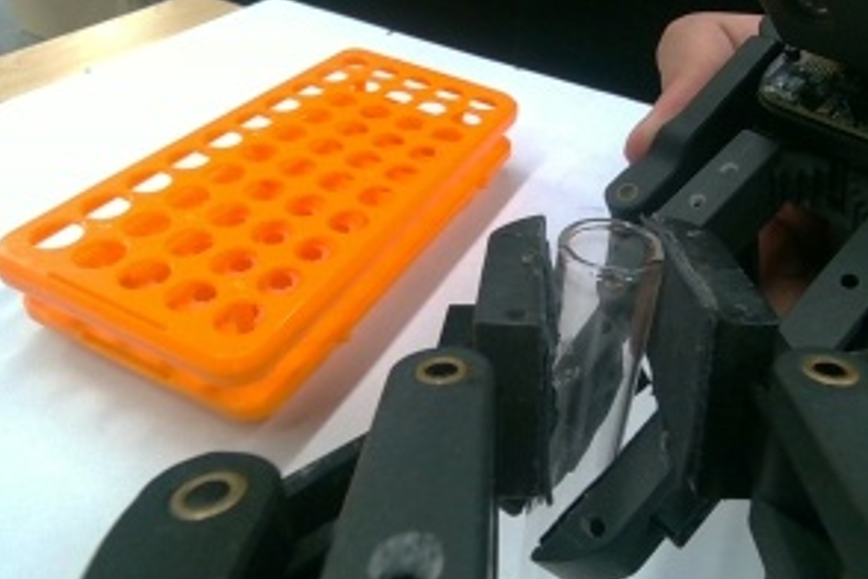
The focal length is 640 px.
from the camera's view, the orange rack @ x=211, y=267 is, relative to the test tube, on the left.
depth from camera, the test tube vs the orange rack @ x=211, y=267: closer
